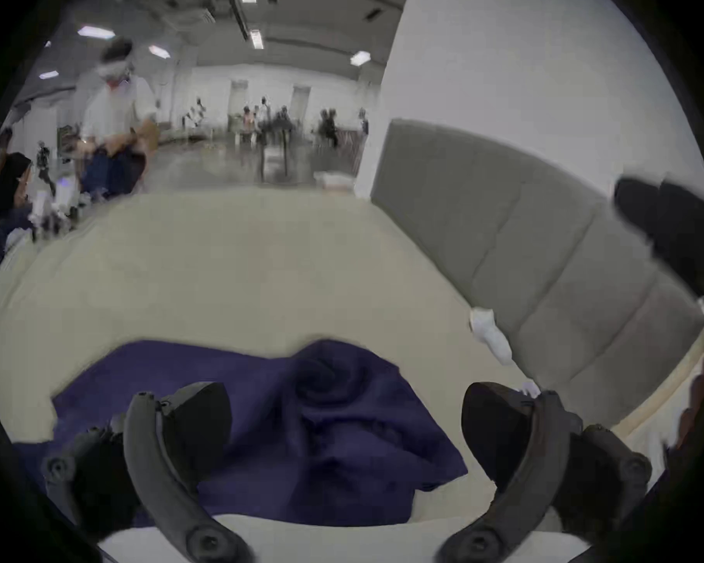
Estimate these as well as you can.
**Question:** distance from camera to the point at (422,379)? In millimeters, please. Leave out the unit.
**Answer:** 322

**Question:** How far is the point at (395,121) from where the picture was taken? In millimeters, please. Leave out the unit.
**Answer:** 719

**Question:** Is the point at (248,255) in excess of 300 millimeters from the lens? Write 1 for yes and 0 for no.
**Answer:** 1

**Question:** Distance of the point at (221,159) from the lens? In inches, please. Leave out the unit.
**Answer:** 125.4

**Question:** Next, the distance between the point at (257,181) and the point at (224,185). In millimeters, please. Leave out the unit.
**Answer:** 427

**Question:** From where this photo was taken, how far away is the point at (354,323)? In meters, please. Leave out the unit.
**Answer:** 0.382

